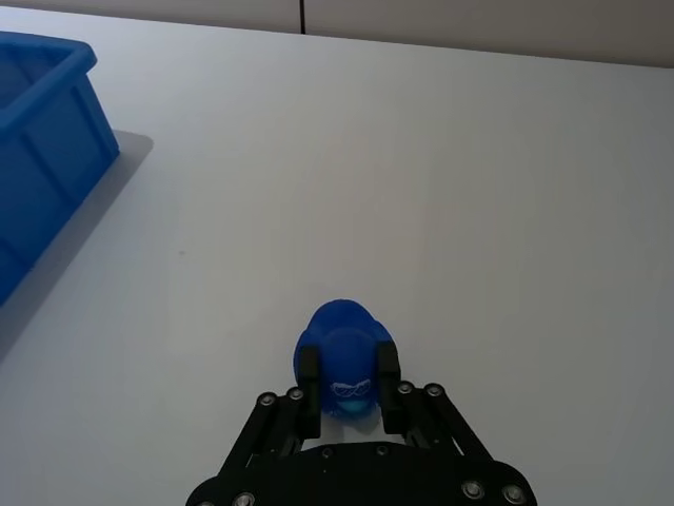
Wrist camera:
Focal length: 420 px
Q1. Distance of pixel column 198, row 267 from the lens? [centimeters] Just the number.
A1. 23.7

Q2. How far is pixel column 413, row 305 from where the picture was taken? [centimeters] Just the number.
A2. 22.5

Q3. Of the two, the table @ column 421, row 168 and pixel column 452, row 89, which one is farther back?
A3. pixel column 452, row 89

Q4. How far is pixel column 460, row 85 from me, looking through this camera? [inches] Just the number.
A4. 14.3

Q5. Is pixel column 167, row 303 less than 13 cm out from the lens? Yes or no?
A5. No.

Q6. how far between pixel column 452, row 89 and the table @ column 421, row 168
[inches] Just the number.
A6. 4.5

